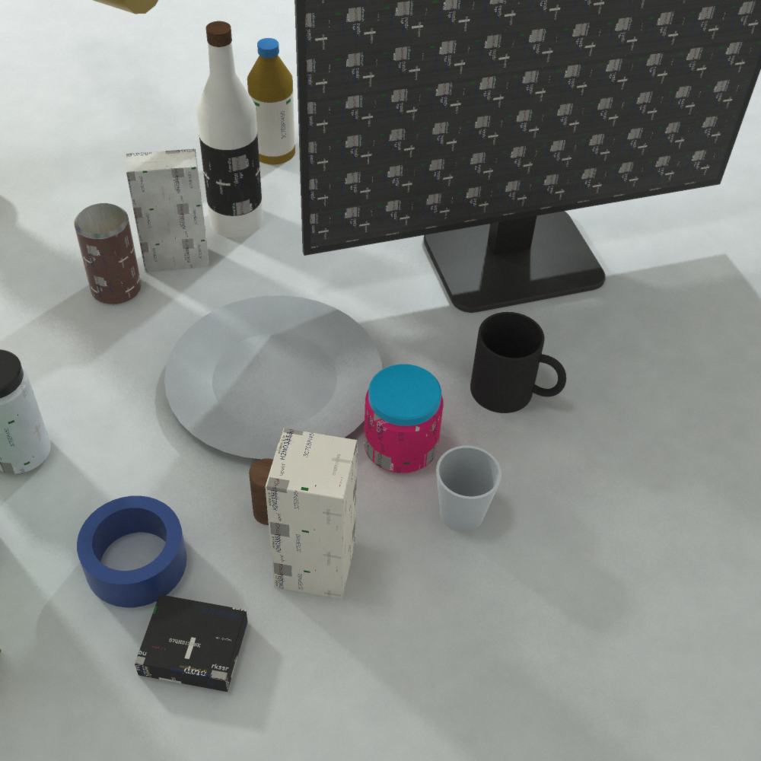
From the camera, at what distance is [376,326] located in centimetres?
134.6

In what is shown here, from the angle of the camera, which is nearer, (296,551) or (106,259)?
(296,551)

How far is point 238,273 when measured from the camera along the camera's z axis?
140.3 cm

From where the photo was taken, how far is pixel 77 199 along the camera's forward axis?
58.72 inches

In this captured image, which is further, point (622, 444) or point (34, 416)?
point (622, 444)

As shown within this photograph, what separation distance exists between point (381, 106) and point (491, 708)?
662 millimetres

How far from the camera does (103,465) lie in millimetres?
1189

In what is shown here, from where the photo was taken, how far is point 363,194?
126.7 cm

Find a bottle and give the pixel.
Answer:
[272,104]

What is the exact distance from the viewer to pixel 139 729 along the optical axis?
0.99m

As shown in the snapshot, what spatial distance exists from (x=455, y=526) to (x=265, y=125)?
0.69m

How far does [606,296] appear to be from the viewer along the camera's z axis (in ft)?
4.58

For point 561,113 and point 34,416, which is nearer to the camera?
point 34,416

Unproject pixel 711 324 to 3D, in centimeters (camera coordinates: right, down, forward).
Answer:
(43.8, -7.4, 136.9)

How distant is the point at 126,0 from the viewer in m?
1.22

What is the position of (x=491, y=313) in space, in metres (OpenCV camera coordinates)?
(0.146, -0.089, 1.369)

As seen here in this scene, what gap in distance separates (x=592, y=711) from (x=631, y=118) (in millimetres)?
720

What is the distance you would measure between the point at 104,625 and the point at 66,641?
1.55 inches
